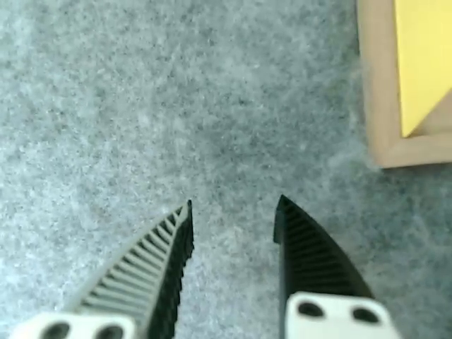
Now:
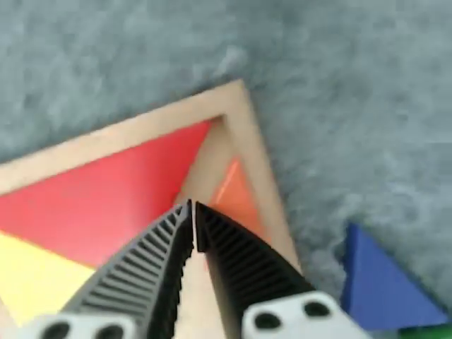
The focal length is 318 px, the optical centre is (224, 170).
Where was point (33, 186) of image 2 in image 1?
out of view
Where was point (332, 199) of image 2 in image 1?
out of view
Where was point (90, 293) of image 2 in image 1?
on the gripper
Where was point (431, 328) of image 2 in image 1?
out of view
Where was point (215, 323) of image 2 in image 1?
out of view
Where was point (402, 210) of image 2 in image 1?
out of view
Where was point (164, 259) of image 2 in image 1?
on the gripper
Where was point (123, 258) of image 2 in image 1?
on the gripper
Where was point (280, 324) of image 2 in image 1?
on the gripper
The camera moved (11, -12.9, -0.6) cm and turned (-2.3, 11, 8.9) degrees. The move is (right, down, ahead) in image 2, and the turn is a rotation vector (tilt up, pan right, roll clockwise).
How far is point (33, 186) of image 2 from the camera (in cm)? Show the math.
Match in image 1: out of view, so can't triangulate
Depth by eye ≈ 11.5 cm
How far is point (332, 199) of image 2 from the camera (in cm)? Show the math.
Match in image 1: out of view, so can't triangulate
Depth by eye ≈ 13.4 cm
